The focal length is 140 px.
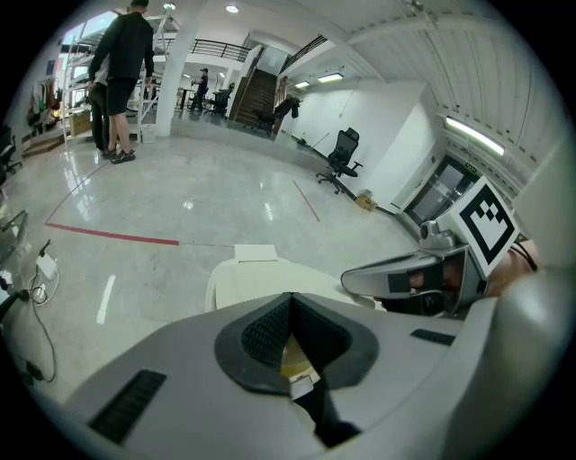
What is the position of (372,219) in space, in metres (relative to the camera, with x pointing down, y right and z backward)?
(-0.166, 1.494, -2.172)

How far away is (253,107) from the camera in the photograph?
3503mm

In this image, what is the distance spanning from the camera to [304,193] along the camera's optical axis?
1712 millimetres

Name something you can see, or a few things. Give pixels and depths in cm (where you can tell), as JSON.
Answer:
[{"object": "office chair", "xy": [342, 157], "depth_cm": 230.7}, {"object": "person", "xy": [121, 72]}]

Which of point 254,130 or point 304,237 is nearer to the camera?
point 304,237

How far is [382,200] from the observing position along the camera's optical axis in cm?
282.2

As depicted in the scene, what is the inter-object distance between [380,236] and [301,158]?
2.088m

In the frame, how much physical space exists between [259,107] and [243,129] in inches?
95.25

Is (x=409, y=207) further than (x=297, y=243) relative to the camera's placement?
Yes

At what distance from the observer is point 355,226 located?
1642 mm

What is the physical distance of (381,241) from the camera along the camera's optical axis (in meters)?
1.682

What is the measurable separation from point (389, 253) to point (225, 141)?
3.133 m

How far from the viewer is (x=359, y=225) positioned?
1.705m

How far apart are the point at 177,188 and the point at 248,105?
449.1 cm

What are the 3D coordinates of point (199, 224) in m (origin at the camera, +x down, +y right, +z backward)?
(-0.030, -0.541, -0.747)

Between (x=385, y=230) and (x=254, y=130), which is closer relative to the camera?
(x=385, y=230)

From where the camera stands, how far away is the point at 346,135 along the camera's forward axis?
206.8 cm

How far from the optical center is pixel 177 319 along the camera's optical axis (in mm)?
385
